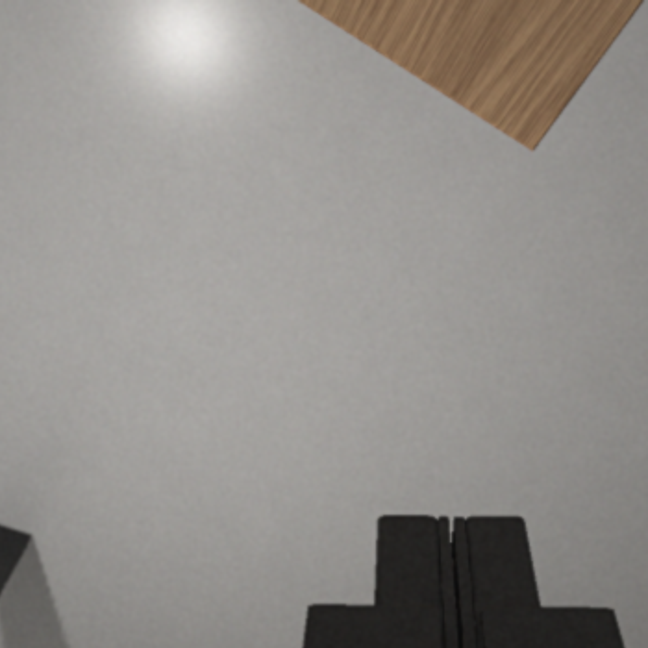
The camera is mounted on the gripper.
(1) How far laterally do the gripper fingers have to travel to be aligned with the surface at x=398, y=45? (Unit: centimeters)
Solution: left 1.2
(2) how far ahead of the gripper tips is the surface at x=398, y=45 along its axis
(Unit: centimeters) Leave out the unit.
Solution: 22.6
